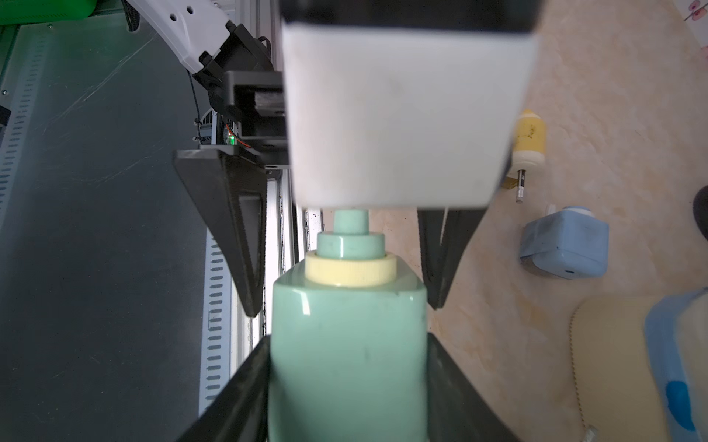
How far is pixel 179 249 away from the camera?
380mm

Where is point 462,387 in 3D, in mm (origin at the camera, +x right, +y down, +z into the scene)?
(32, 45, 68)

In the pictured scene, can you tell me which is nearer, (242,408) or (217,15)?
(242,408)

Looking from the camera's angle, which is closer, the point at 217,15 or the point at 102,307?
the point at 217,15

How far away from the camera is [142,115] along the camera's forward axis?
17.50 inches

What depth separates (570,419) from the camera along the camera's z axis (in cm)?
30.7

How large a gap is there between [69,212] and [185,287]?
0.237 meters

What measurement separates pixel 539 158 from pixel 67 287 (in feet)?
2.240

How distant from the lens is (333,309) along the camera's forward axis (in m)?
0.072

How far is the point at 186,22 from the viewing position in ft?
0.812

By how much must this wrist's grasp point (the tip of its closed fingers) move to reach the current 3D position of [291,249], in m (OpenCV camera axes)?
(-0.083, 0.002, 0.281)

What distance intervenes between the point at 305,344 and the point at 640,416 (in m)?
0.371

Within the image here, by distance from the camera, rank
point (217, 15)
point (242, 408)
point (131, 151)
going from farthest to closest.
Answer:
point (131, 151), point (217, 15), point (242, 408)

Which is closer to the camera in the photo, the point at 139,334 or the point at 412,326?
the point at 412,326

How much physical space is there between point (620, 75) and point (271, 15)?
26.21 inches

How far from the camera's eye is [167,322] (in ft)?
1.154

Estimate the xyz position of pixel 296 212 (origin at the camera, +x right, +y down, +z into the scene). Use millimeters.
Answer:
(-78, 1, 394)

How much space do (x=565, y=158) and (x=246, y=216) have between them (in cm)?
50.4

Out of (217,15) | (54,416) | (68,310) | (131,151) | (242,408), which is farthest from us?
(131,151)

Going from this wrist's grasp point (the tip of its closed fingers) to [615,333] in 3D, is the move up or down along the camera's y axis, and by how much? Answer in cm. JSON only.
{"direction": "down", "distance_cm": 7.8}

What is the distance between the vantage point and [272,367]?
0.081 metres

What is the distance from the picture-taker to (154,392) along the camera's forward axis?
32.7 cm

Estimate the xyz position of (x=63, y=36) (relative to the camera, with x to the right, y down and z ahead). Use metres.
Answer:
(-0.574, -0.331, 0.500)

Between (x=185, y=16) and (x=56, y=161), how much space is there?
396mm

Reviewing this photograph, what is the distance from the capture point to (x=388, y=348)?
2.85 inches

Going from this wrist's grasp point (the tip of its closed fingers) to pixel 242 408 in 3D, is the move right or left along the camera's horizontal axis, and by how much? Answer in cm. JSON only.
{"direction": "left", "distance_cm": 2.8}

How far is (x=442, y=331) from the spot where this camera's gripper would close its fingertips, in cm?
29.4
